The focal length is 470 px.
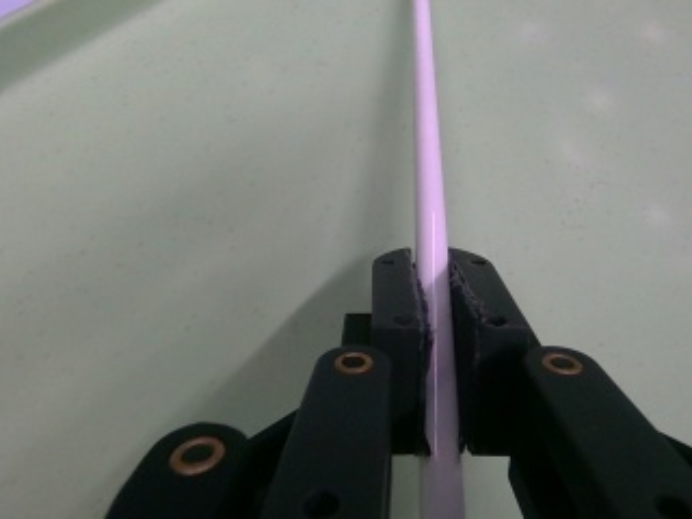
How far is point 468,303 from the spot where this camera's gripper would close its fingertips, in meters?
0.04

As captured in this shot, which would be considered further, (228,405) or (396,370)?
(228,405)

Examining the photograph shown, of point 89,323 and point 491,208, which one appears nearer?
point 89,323

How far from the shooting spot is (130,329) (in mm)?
110

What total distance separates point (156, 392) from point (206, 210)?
45 millimetres

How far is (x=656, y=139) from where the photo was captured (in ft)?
0.48

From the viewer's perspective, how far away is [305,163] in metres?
0.13

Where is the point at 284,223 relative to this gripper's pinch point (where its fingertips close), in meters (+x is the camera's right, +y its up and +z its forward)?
(-0.035, 0.017, 0.010)

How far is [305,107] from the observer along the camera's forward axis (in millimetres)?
137

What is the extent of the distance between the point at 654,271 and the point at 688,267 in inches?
0.47

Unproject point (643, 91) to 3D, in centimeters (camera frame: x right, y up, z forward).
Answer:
(10.3, 5.8, 15.3)

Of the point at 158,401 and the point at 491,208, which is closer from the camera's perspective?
the point at 158,401

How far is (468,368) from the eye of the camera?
0.07 meters

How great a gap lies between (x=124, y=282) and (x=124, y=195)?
23 millimetres

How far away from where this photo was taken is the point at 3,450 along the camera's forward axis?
0.10m

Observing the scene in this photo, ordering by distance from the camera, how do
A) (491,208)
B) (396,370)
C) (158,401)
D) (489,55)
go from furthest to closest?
1. (489,55)
2. (491,208)
3. (158,401)
4. (396,370)

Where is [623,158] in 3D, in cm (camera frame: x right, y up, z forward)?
(8.8, 3.2, 14.1)

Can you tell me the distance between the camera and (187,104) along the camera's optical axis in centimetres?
13.3

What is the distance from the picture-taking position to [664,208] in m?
0.14

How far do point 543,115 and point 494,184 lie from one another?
3.3 cm

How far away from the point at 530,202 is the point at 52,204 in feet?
0.41

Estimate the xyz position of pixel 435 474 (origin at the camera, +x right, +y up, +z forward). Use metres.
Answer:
(0.014, -0.033, 0.070)

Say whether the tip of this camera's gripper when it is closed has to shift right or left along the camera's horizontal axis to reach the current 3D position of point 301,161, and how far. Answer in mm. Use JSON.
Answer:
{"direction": "left", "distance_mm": 32}

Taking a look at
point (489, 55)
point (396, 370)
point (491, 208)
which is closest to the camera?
point (396, 370)

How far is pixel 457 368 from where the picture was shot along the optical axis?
79 mm

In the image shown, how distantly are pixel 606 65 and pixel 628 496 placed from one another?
0.16 m

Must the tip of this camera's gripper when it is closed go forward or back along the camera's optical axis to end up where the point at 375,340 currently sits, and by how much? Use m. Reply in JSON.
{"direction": "back", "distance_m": 0.040}
